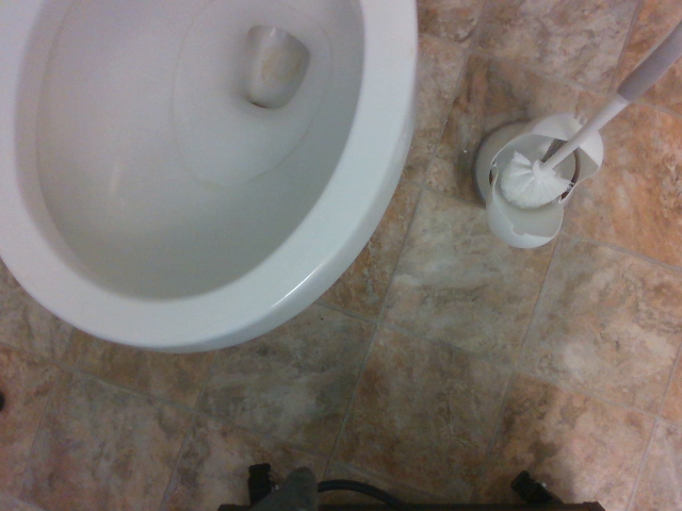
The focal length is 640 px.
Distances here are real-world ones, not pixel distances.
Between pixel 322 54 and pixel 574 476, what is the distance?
64.4 cm

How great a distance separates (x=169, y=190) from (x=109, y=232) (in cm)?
9.3

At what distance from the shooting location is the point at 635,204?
892mm

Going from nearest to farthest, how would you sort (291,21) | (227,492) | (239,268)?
1. (239,268)
2. (291,21)
3. (227,492)

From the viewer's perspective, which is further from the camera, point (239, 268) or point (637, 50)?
point (637, 50)

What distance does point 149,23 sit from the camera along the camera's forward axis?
66.5 centimetres

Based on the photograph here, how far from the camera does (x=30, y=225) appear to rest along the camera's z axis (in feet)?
1.82

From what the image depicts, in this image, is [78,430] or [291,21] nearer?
[291,21]

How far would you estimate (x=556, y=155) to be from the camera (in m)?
0.73

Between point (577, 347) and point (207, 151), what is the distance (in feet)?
1.82

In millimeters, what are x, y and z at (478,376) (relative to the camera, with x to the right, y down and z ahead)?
(187, 177, 889)

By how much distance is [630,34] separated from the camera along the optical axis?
35.46 inches

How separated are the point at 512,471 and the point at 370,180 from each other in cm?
54.5

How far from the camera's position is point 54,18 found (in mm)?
565

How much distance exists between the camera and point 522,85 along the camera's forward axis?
0.90 metres

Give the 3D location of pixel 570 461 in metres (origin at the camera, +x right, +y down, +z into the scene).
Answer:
(0.308, 0.290, 0.883)

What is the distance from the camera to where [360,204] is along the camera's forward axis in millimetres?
529

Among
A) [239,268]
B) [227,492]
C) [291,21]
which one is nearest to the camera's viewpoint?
[239,268]

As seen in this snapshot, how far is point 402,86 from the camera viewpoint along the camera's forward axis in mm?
533

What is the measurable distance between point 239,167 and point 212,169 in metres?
0.03

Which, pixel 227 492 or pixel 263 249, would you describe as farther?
pixel 227 492

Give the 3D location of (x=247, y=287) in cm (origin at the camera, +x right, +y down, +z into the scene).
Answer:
(-7.8, 3.3, 52.8)

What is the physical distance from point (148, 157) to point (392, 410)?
1.530ft
